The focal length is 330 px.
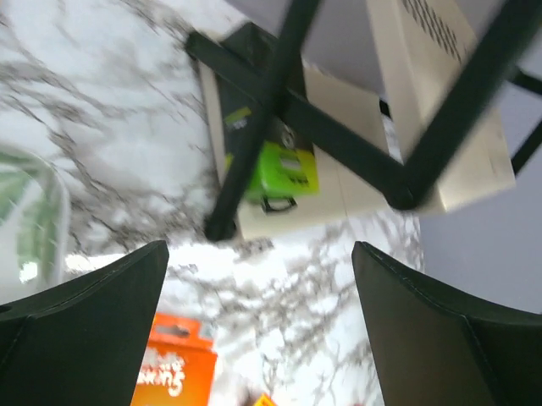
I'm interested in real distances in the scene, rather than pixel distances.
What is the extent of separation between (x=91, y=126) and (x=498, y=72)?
0.303m

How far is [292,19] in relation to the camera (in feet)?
0.855

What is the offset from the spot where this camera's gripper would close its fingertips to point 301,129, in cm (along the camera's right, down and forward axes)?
(3.0, -8.3, 12.8)

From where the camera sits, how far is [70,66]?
11.21 inches

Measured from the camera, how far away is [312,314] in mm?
471

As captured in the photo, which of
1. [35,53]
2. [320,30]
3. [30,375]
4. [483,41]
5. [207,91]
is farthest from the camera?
[320,30]

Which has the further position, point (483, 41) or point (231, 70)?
point (231, 70)

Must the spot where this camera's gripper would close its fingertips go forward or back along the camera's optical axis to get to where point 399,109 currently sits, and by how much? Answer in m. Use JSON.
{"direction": "forward", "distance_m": 0.084}

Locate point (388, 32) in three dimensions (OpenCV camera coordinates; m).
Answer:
(0.083, -0.127, 0.238)

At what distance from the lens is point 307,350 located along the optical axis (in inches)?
17.79

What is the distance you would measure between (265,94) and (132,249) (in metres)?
0.182

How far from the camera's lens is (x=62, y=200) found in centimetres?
24.9

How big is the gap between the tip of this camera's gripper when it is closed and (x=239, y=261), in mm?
246

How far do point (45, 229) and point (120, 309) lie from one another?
188 millimetres

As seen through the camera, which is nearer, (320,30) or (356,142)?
(356,142)

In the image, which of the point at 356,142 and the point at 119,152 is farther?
the point at 119,152

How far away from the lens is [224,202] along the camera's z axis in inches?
13.10

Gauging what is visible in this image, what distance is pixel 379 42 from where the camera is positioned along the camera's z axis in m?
0.242

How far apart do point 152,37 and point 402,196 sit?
1.004 feet

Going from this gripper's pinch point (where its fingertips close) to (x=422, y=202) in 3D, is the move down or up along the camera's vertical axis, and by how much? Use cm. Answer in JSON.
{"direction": "up", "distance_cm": 2.2}

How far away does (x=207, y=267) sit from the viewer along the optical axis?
0.355m

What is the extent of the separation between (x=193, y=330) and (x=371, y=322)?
0.230 meters

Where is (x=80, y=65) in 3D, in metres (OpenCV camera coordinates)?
(-0.171, -0.126, 0.291)

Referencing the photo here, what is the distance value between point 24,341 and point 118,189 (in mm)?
255

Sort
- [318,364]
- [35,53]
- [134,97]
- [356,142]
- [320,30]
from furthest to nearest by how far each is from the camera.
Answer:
[320,30]
[318,364]
[134,97]
[35,53]
[356,142]

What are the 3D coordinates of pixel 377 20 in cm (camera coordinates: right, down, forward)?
(7.7, -13.8, 24.3)

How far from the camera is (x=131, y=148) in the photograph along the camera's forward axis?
31.3cm
